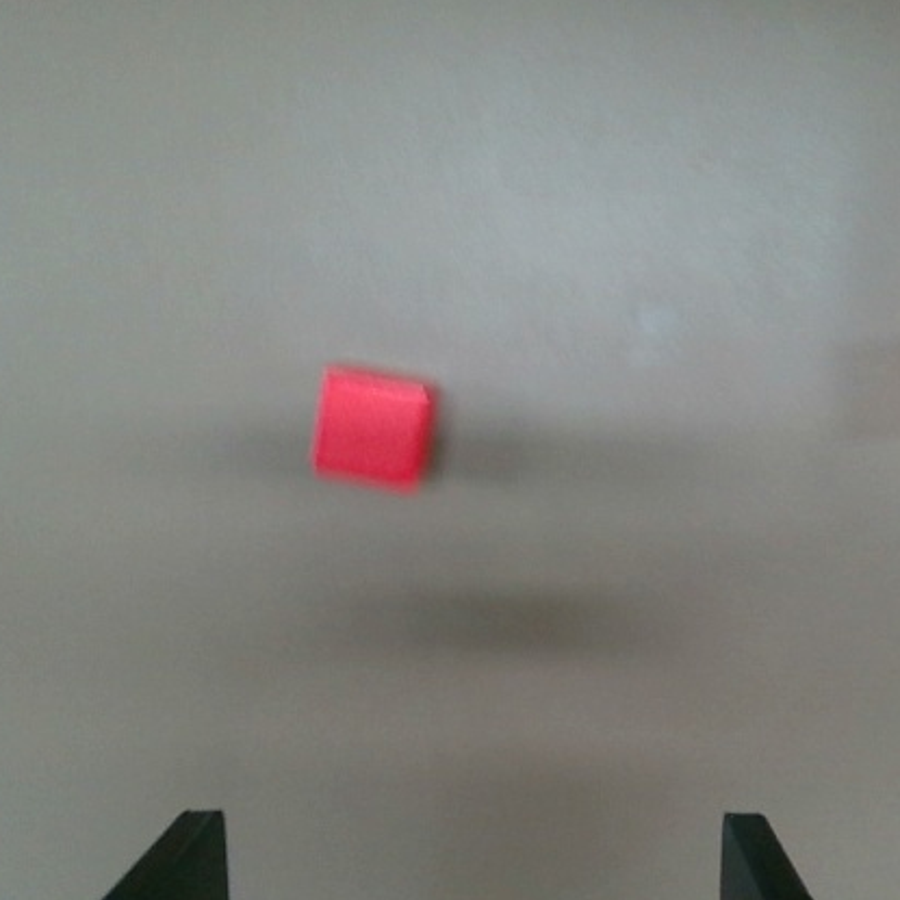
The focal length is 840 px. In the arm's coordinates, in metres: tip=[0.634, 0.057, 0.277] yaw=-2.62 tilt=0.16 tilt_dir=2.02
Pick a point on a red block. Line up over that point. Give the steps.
Red block: pixel (376, 419)
Where the gripper would land: (514, 503)
Offset right in the picture ≈ -0.063 m
Offset up in the picture ≈ 0.050 m
Picture right, in the arm's axes = (cos(yaw), sin(yaw)) = (cos(-2.62), sin(-2.62)) = (-0.867, -0.498)
Picture up, in the arm's axes = (-sin(yaw), cos(yaw)) = (0.498, -0.867)
Move = offset right × picture right + offset up × picture up = -0.063 × (-0.867, -0.498) + 0.050 × (0.498, -0.867) = (0.080, -0.012) m
Target = tip + move = (0.634, 0.057) + (0.080, -0.012) = (0.714, 0.045) m
Length of the move = √(0.080² + (-0.012)²) = 0.081 m
Lined up already (within 0.02 m)? 0.081 ≥ 0.02, so no
